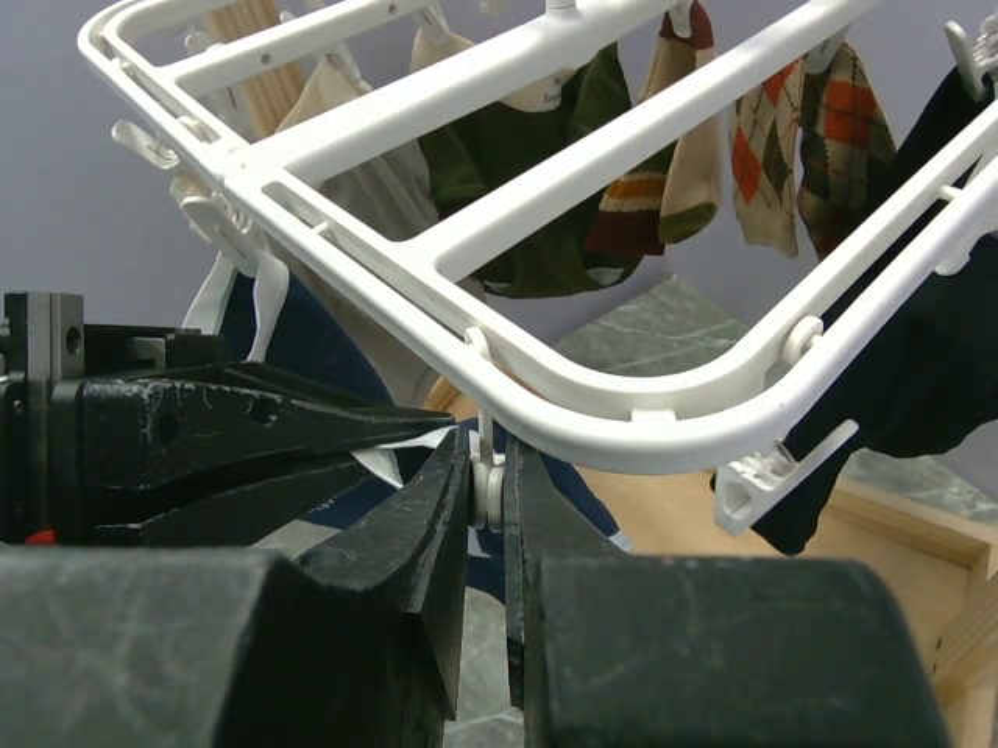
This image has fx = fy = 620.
Operator: Tell me the sideways distance I'd have to cover to line up with the black garment at x=920, y=388. [cm] Round it. Just the number. Use signs: + is right.
Robot: +19
Operator: I need the approach-axis distance from the fingertips to the black garment at x=920, y=388. [cm] Round it. Just the number.
Robot: 9
